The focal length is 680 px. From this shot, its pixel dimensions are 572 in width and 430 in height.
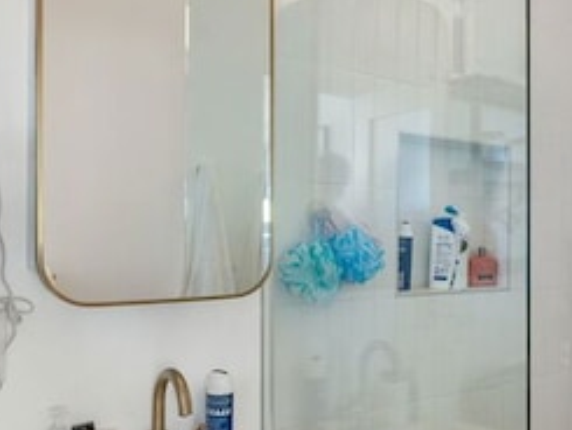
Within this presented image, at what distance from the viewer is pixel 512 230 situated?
4.75 feet

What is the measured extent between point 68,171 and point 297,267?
52cm

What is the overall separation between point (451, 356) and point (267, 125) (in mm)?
707

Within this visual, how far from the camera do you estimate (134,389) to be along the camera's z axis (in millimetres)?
1522

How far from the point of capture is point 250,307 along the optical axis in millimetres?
1690

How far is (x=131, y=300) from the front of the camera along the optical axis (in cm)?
149

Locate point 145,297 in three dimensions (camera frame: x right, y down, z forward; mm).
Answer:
(-282, 178, 1503)

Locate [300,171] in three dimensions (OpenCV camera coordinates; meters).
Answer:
(0.04, -0.10, 1.67)

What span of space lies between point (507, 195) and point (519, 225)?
0.25ft

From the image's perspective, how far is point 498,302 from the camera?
1.40 meters

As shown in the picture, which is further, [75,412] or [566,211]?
[566,211]

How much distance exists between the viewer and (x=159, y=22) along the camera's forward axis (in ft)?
5.12

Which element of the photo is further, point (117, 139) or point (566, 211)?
point (566, 211)

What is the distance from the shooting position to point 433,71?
1.50 m

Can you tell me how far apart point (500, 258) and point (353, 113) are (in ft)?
1.57

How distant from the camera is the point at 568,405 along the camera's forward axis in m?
2.16

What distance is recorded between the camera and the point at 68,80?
57.3 inches

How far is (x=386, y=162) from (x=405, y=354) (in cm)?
44

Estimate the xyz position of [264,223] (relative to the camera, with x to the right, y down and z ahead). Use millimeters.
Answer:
(-39, 23, 1671)

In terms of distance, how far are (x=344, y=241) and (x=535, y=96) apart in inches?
39.2
